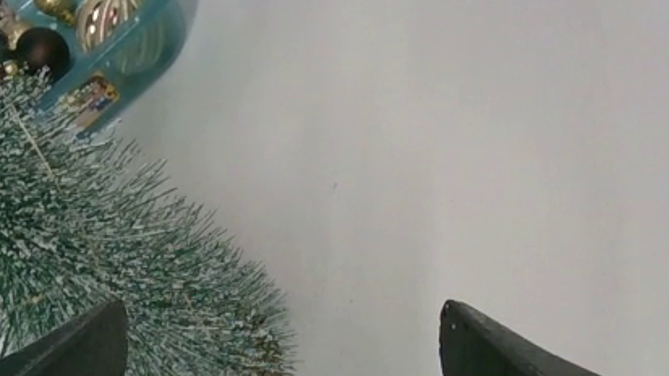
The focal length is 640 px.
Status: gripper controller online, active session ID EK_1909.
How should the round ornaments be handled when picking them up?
Grip them gently and avoid squeezing or dropping them, as they may crack or get scratched.
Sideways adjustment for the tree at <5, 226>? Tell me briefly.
Looks like 9.7 cm left.
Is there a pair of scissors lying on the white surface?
No, there are no scissors on the white surface.
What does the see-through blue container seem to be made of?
Clear tinted plastic
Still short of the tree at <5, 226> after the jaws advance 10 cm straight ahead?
no
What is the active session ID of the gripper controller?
The active session ID is EK_1909.
